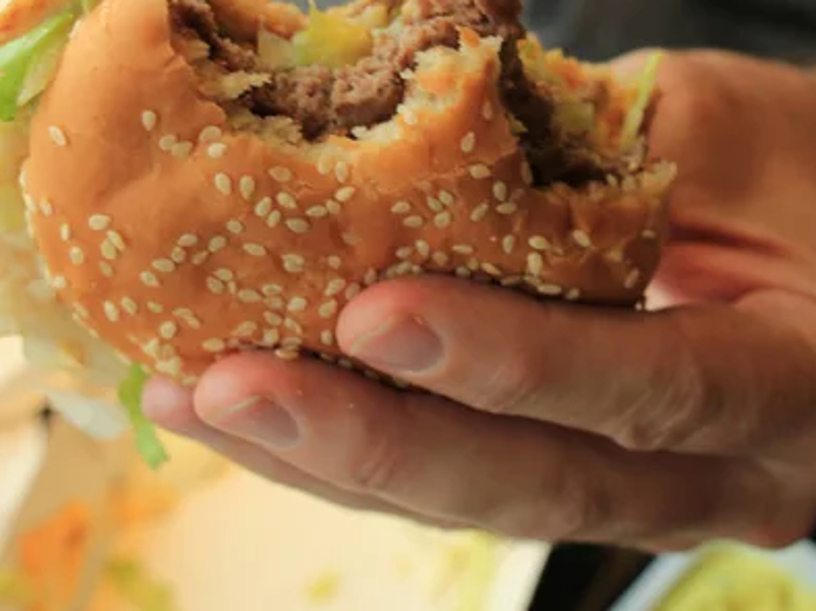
I'm wondering how far the meat patty at pixel (x=386, y=65) is from pixel (x=373, y=46). Round it. Answer in a sentence.
Answer:
Measured point to point, pixel (x=373, y=46) and the meat patty at pixel (x=386, y=65) are 1 cm apart.
I'm wondering how far the hamburger at pixel (x=270, y=156) is from pixel (x=715, y=150). Round it. Answer in a sentence.
Answer:
Measured point to point, pixel (x=715, y=150) and the hamburger at pixel (x=270, y=156) are 10 cm apart.
I'm wondering how far pixel (x=409, y=415) is from pixel (x=543, y=104). Round it. Answer in a sentence.
Answer:
Measured point to point, pixel (x=543, y=104) and pixel (x=409, y=415) are 5 cm apart.
Looking at this photo, what's the depth of the meat patty at pixel (x=386, y=65)? Round it. Answer in a sentence.
Answer:
Seen from the camera, the meat patty at pixel (x=386, y=65) lies at a depth of 27 cm.
Work out how far pixel (x=409, y=415) is from the camera's viewpoint. Round it. Answer in a sentence.
Answer:
Judging by eye, pixel (x=409, y=415) is 29 cm from the camera.
Which of pixel (x=373, y=46) or pixel (x=715, y=150) is the shorter distance from the camera? Answer in a sentence.
Answer:
Of pixel (x=715, y=150) and pixel (x=373, y=46), the one nearer the lens is pixel (x=373, y=46).
Need depth of the hamburger at pixel (x=270, y=156) from the camera. Round it. Answer in a sentence.
Answer:
The distance between the lens and the hamburger at pixel (x=270, y=156) is 26 cm.
